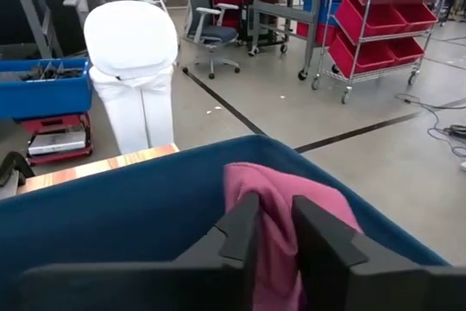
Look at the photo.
On the wrist cam picture, the maroon garment at (274, 185) is away from where the fingers aim, vertically, by 0.7 cm up.
